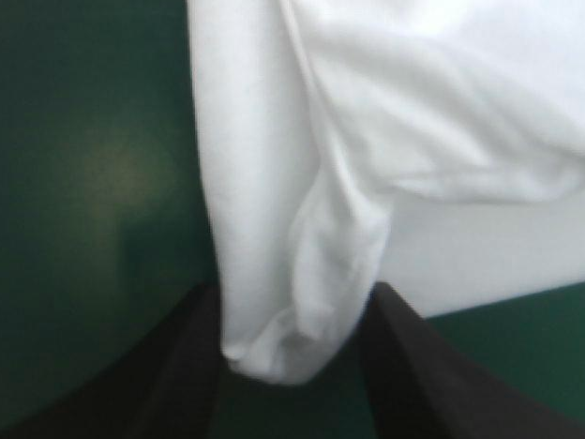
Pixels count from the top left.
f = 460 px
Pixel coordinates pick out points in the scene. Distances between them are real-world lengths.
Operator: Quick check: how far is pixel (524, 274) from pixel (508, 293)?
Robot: Approx. 0.6 cm.
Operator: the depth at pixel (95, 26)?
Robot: Approx. 10.5 cm.
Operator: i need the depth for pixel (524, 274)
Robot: Approx. 11.9 cm.
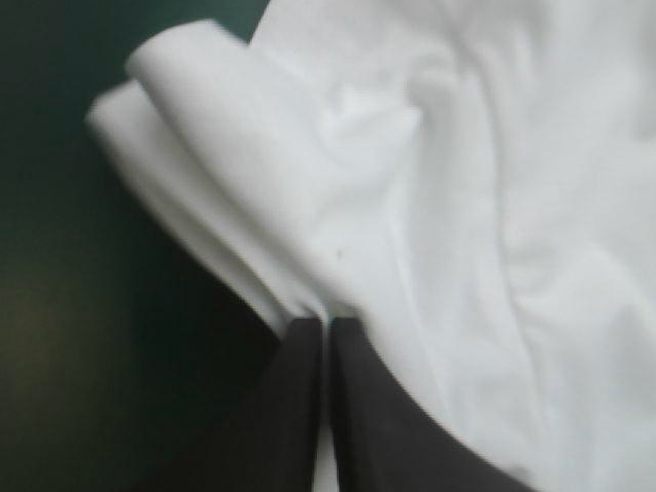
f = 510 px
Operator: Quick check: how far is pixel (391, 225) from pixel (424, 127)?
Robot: Approx. 3.1 cm.
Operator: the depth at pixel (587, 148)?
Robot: Approx. 16.2 cm.
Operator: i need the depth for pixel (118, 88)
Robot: Approx. 13.9 cm.
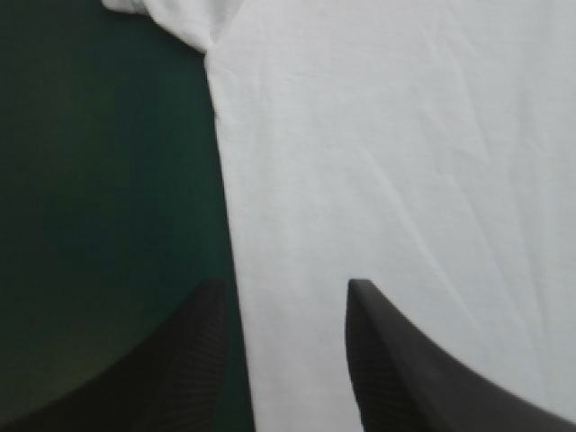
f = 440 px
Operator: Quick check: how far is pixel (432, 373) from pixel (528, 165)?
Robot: Approx. 17.9 cm.
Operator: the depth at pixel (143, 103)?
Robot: Approx. 23.3 cm.
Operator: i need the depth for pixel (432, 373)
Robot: Approx. 7.4 cm.
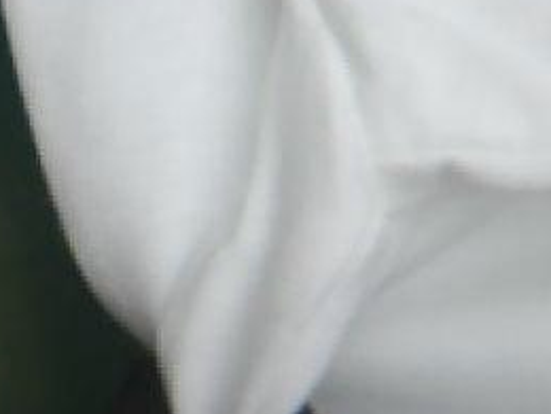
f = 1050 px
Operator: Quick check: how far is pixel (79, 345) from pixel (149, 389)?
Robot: Approx. 8.9 cm.
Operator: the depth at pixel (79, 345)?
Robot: Approx. 19.2 cm.
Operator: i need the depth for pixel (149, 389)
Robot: Approx. 10.6 cm.
